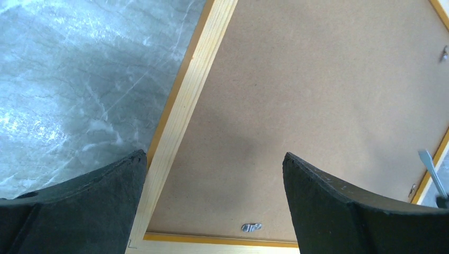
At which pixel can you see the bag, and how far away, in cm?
not in frame
